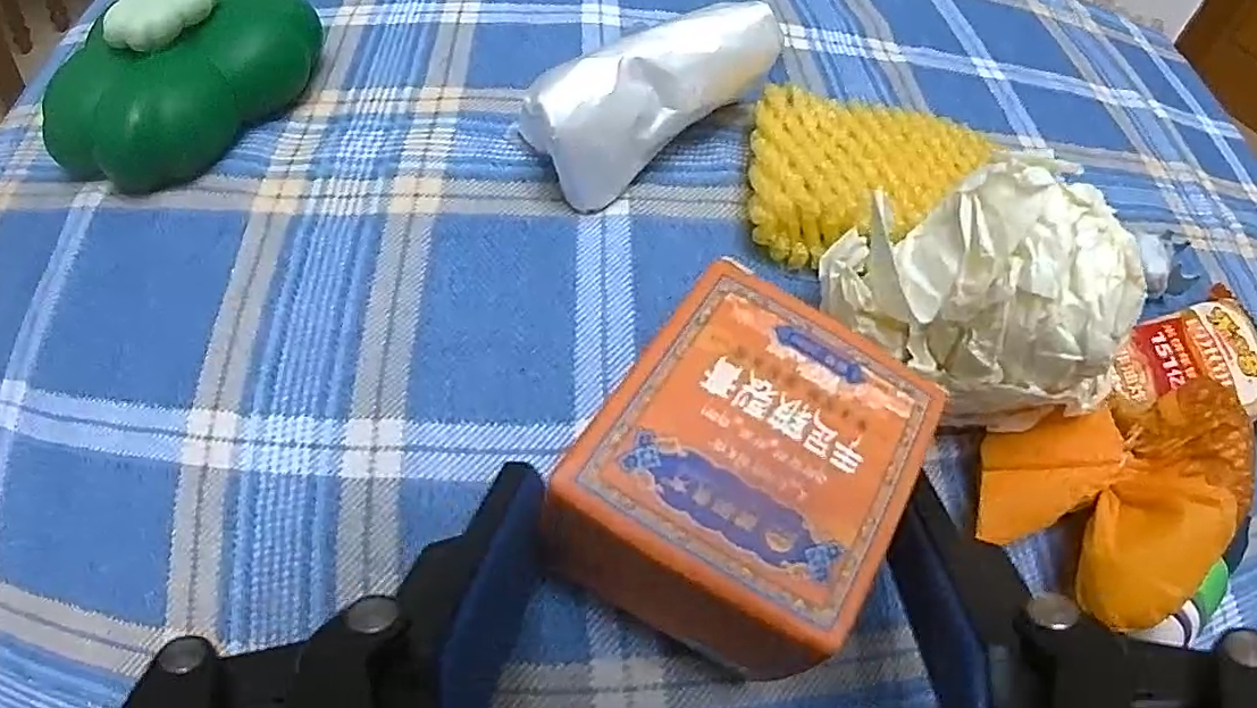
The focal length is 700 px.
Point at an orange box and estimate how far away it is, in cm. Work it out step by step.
Location: (732, 497)
Edge pixels: (611, 397), (882, 557)
Size in the image = √((882 − 611)² + (557 − 397)²) = 315 px
Physical size ≈ 4.3 cm
Distance from the camera = focal length × physical size ÷ size in the image = 700 × 4.3 ÷ 315 = 9.6 cm
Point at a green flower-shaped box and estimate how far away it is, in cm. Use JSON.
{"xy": [147, 122], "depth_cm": 12.8}
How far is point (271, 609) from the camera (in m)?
0.100
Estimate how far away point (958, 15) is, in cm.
27.9
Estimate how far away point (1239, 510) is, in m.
0.112
